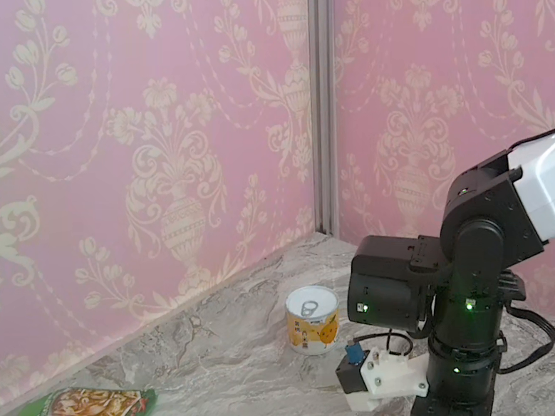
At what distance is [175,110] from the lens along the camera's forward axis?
77.1 centimetres

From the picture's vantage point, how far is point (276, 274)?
879mm

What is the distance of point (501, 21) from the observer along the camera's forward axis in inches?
27.25

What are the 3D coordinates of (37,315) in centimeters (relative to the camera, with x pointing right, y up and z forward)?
(-29.8, -13.5, 69.5)

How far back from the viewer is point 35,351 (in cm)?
70.3

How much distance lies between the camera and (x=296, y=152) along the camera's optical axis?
3.173 ft

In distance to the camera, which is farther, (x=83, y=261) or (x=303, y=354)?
(x=83, y=261)

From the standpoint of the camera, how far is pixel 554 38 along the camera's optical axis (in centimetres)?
64.2

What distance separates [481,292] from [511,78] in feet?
1.64

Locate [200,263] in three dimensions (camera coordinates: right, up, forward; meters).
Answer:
(-0.120, -0.093, 0.861)

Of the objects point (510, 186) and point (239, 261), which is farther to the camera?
point (239, 261)

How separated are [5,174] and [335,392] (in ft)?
1.49

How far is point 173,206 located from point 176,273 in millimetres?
105

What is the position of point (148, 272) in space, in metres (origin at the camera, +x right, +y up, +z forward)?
(-0.187, -0.097, 0.797)

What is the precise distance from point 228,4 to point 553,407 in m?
0.71

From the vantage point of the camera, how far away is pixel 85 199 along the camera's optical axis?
70.6cm

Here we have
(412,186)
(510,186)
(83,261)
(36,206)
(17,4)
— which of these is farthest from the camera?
(412,186)

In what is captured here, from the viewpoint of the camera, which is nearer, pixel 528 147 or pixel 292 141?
pixel 528 147

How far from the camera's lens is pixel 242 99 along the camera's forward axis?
850 mm

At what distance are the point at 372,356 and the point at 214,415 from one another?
248mm

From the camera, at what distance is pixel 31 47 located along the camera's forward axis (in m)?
0.63

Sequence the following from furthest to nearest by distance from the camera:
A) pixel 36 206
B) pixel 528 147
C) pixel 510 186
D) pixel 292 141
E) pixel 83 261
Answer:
pixel 292 141, pixel 83 261, pixel 36 206, pixel 528 147, pixel 510 186

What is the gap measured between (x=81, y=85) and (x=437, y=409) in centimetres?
55.6
